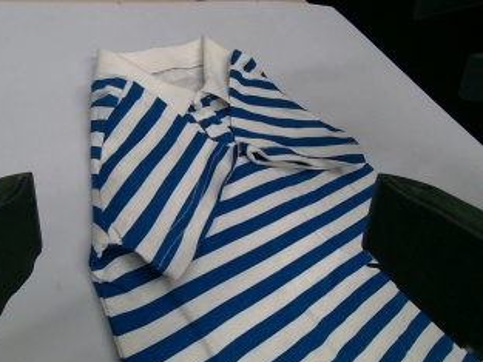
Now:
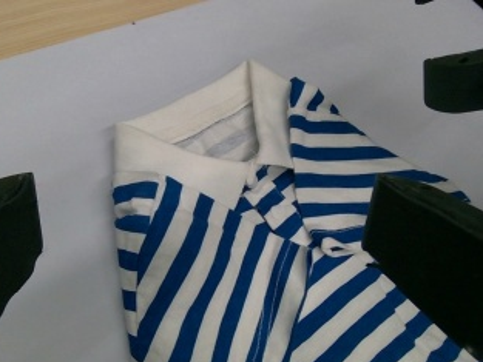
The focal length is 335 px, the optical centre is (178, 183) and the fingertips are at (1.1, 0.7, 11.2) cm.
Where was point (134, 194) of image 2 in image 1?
[108, 83]
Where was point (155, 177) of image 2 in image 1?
[125, 77]
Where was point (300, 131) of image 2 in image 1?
[236, 82]
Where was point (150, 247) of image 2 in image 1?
[116, 117]
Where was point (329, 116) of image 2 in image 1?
[259, 77]
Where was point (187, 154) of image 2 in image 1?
[150, 77]
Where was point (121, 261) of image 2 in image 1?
[92, 127]
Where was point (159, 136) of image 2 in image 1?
[131, 66]
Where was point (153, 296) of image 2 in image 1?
[115, 150]
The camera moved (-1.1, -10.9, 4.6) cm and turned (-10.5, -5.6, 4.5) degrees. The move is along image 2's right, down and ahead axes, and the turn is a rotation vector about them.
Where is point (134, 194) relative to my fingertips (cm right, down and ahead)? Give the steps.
Match in image 1: (108, 83)
Lens distortion: small
Corrected for the turn = (108, 83) rotated by (10.5, 5.6, -4.5) degrees = (127, 19)
Disparity in y = 19 − 194 = -175 px
Pixels from centre = 19 − 183 = -164 px
Depth = (focal length × move down − pixels from centre × move ahead) / disparity = (335 × (-10.9) − (-164) × 4.6) / (-175) = (-3651.5 − (-754.4)) / (-175) = -2897.1 / (-175) = 16.6 cm
Right of the camera = (x − centre x) × depth / focal length = (134 − 178) × 16.6 / 335 = -2.2 cm
Down from the camera = (y − centre y) × depth / focal length = (194 − 183) × 16.6 / 335 = 0.5 cm
From the fingertips = (right, down, depth) − fingertips = (-2.2, 0.5, 16.6) − (1.1, 0.7, 11.2) = (-3.3, -0.2, 5.4) cm
Between the fingers? no
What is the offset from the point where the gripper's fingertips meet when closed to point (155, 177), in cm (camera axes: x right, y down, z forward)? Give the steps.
Match in image 1: (125, 77)
Lens distortion: small
Corrected for the turn = (125, 77) rotated by (10.5, 5.6, -4.5) degrees = (144, 10)
Disparity in y = 10 − 177 = -167 px
Pixels from centre = 10 − 183 = -173 px
Depth = (focal length × move down − pixels from centre × move ahead) / disparity = (335 × (-10.9) − (-173) × 4.6) / (-167) = (-3651.5 − (-795.8)) / (-167) = -2855.7 / (-167) = 17.1 cm
Right of the camera = (x − centre x) × depth / focal length = (155 − 178) × 17.1 / 335 = -1.2 cm
Down from the camera = (y − centre y) × depth / focal length = (177 − 183) × 17.1 / 335 = -0.3 cm
From the fingertips = (right, down, depth) − fingertips = (-1.2, -0.3, 17.1) − (1.1, 0.7, 11.2) = (-2.3, -1.0, 5.9) cm
Between the fingers? no
